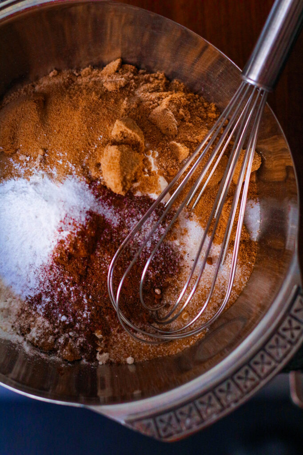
Tell me the width of the clump of brown sugar at pixel [120, 167] in the real world. Answer: About 26 mm
Using depth, how far is the clump of brown sugar at pixel [120, 167] from the whisk wire loop at pixel [241, 128]? Answer: About 69 mm
What's the end-to-end length of the whisk wire loop at pixel [241, 128]? Answer: About 152 mm
In this picture, how far from the camera is the whisk wire loop at pixel [241, 128]? Answer: About 214 mm
